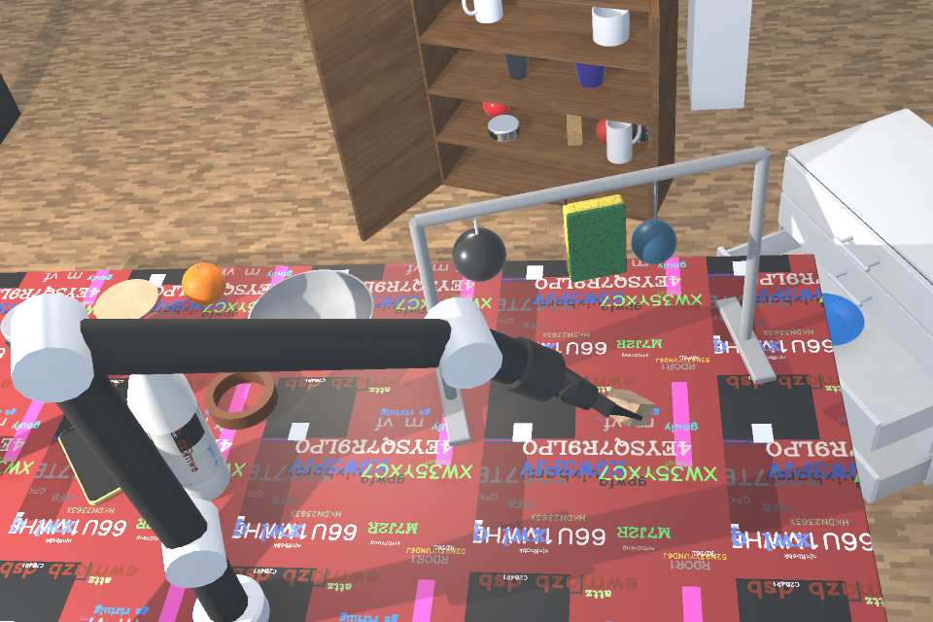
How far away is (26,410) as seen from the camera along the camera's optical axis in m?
1.538

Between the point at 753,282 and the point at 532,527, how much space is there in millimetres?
436

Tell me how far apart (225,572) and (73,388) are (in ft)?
1.179

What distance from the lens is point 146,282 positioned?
170.6 centimetres

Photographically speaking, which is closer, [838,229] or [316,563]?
[316,563]

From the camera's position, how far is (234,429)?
4.792 feet

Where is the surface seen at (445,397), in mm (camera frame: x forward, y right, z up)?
(1440, -29, -121)

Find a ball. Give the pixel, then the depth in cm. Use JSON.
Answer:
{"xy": [479, 255], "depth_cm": 123.6}

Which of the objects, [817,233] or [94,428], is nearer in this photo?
[94,428]

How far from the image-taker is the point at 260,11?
3.843 m

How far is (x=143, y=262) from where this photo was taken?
288.7 cm

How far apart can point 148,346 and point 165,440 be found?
40.3cm

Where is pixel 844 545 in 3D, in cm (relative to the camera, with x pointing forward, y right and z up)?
(122.0, 44.5, -27.7)

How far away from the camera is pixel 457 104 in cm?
293.1

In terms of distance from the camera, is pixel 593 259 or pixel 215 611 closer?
pixel 215 611

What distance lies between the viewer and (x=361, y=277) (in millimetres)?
1656

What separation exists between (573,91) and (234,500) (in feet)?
5.328

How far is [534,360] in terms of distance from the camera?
3.580ft
